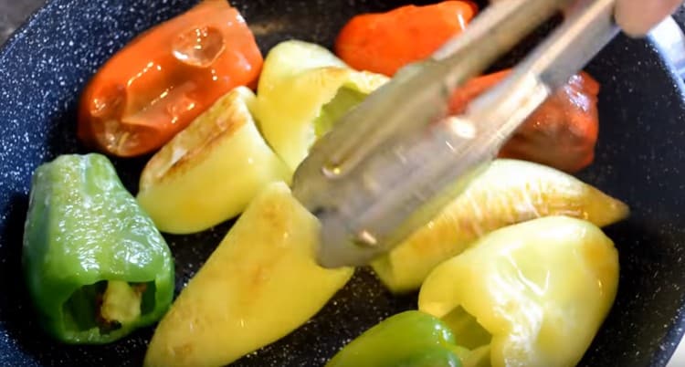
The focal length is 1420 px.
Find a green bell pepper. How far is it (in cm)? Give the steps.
Pixel: (91, 253)
Opposite edges: (62, 156), (117, 339)
Span in pixels = sqrt((117 - 62)^2 + (339 - 156)^2) = 191 px
Actual span: about 7.2 cm
Depth = focal length * actual span / span in pixels = 1420 * 7.2 / 191 = 53.5 cm
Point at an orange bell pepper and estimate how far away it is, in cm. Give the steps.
Pixel: (548, 123)
Opposite edges: (451, 98), (595, 136)
Span in pixels = sqrt((595 - 451)^2 + (136 - 98)^2) = 149 px
Actual span: about 6.1 cm
Depth = focal length * actual span / span in pixels = 1420 * 6.1 / 149 = 58.1 cm
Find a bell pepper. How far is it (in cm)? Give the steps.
Pixel: (492, 214)
Opposite edges: (372, 263), (584, 183)
Span in pixels = sqrt((584 - 372)^2 + (263 - 183)^2) = 227 px
Actual span: about 8.9 cm
Depth = focal length * actual span / span in pixels = 1420 * 8.9 / 227 = 55.7 cm
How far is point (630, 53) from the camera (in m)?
0.588
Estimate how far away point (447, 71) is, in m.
0.453
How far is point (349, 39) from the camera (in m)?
0.617
